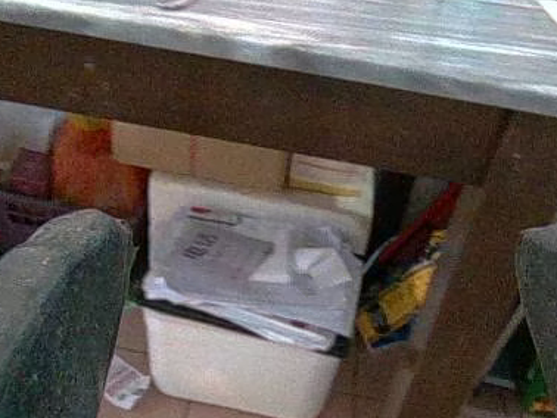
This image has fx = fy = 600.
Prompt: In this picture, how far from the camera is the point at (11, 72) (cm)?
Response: 48 cm

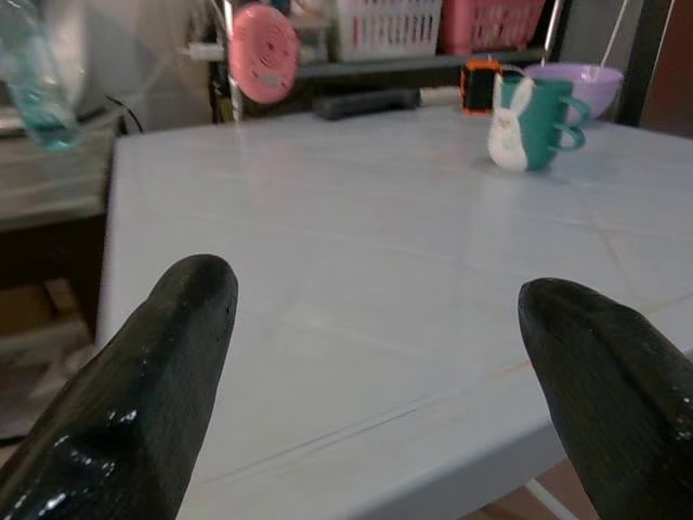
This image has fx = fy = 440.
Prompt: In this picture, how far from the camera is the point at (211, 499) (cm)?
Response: 16 cm

